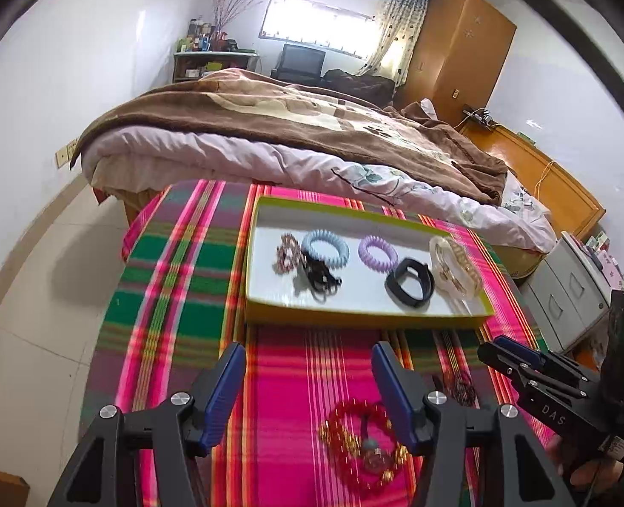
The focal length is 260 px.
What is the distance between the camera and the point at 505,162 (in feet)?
4.629

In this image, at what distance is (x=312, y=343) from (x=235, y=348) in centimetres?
11.3

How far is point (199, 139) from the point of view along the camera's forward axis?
550 millimetres

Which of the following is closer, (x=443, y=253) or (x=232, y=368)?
(x=232, y=368)

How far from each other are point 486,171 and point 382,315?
1.337 metres

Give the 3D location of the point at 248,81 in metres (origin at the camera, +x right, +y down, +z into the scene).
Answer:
(-0.280, -0.777, 0.965)

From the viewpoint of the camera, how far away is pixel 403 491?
125 millimetres

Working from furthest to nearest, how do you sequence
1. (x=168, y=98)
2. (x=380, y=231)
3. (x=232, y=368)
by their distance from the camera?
(x=168, y=98), (x=380, y=231), (x=232, y=368)

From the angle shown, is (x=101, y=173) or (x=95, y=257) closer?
(x=101, y=173)

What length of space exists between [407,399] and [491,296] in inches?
14.02

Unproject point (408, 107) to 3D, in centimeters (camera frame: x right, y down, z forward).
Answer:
(76.8, -118.8, 176.0)

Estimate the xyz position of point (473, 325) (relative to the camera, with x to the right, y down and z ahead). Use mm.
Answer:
(192, 81, 258)

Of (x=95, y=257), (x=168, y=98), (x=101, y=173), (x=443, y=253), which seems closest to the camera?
(x=443, y=253)

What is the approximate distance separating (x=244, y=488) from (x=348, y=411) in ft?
0.317

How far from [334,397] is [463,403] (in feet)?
0.446

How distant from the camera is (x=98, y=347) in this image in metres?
0.148

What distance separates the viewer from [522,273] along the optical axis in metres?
0.878

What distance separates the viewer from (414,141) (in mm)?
1273

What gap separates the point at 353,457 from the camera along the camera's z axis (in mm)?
141

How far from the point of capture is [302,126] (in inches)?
32.35

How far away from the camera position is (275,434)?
147 mm

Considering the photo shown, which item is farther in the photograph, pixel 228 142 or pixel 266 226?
pixel 228 142

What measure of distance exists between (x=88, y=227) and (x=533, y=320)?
1500mm
